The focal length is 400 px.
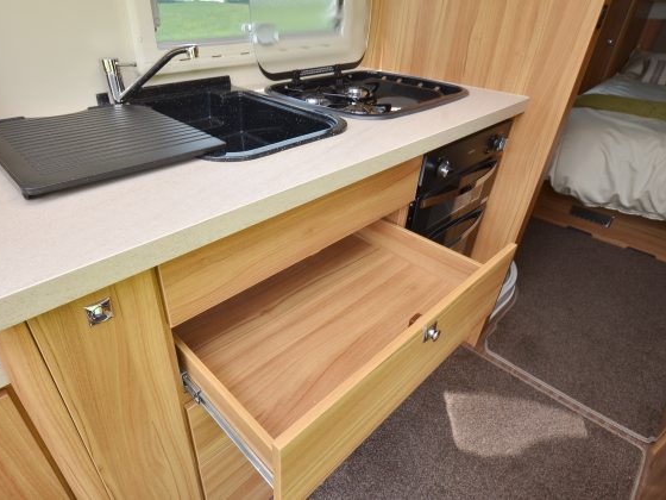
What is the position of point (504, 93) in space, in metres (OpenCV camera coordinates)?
(0.52, -0.48, 1.27)

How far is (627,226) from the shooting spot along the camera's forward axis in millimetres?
2297

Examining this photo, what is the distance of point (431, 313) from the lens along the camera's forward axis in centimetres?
70

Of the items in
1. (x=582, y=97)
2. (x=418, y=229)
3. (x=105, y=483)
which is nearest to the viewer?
(x=105, y=483)

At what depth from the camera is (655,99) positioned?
2.61 m

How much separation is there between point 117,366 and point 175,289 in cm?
13

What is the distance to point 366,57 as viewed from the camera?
5.02 ft

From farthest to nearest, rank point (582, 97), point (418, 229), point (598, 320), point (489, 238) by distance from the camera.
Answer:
point (582, 97), point (598, 320), point (489, 238), point (418, 229)

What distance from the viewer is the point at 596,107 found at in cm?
237

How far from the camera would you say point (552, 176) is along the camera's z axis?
2239mm

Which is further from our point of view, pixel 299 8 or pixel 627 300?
pixel 627 300

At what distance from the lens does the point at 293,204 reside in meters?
0.62

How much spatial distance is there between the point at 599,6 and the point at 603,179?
1.30m

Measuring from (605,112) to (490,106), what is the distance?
5.35ft

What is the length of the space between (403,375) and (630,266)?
2.05 m

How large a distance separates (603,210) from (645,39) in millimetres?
2391

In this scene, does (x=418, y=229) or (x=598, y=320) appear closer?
(x=418, y=229)

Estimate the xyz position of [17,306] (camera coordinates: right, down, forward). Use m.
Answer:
(-0.31, 0.06, 0.37)

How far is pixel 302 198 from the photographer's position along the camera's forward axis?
633 mm

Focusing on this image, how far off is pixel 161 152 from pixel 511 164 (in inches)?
43.9

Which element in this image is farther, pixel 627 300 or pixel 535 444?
pixel 627 300

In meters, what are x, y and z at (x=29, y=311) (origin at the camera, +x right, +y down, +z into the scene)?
(-0.31, 0.06, 0.38)

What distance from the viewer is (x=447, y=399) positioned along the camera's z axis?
137cm
